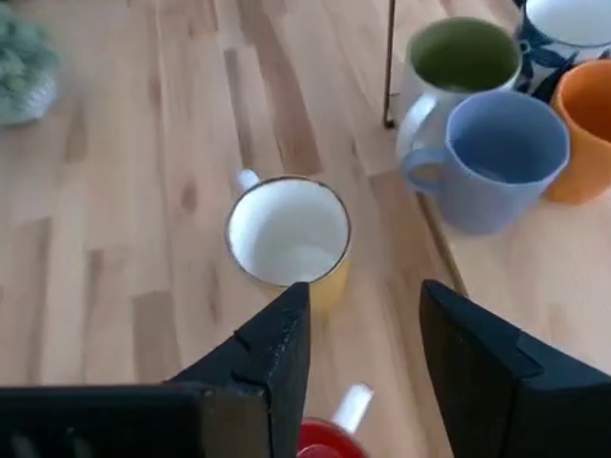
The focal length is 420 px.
Tearing strips off a print of this image starting at its top, which of the blue-grey mug at (502, 158) or the blue-flowered mug at (573, 30) is torn away first? Answer: The blue-flowered mug.
If a printer prints this photo starting from its top edge, which of the blue-grey mug at (502, 158) or the blue-flowered mug at (573, 30) gets printed first? Answer: The blue-flowered mug.
